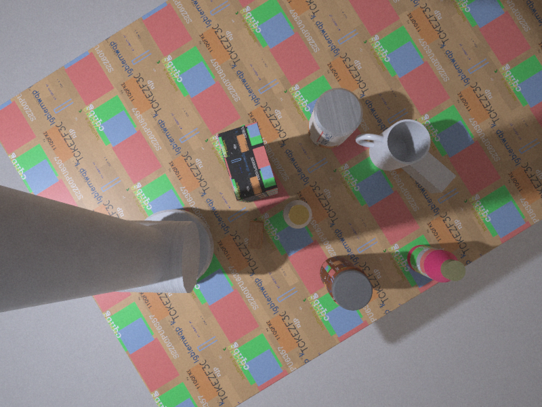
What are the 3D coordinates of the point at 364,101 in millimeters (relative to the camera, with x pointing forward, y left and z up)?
(617, -170, 186)

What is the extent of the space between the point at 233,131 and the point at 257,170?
0.061 meters

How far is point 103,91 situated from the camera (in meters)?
0.627

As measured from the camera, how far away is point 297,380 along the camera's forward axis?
148.5 cm

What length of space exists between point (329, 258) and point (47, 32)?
1681 millimetres

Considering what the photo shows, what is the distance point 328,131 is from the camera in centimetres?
50.8

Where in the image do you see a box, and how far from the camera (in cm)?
[247, 163], 45.2 cm

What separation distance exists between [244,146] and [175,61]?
0.289m

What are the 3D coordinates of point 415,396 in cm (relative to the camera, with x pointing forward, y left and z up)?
(147.4, -62.9, -83.8)

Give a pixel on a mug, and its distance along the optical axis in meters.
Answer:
(400, 144), 0.611 meters

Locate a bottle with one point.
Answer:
[297, 214]

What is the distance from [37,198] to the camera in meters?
0.234

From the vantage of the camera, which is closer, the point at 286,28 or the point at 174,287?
the point at 174,287

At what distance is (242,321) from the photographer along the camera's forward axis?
2.023ft

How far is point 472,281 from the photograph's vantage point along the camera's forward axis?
1.475 metres

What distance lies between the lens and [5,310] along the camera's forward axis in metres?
0.218

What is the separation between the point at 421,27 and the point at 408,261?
42.4 cm

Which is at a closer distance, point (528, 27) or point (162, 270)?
point (162, 270)

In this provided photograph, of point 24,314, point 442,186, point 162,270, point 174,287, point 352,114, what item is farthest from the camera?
point 24,314

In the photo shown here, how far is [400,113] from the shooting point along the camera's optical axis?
24.23 inches

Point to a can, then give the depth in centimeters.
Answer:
[335,117], 50.8 centimeters
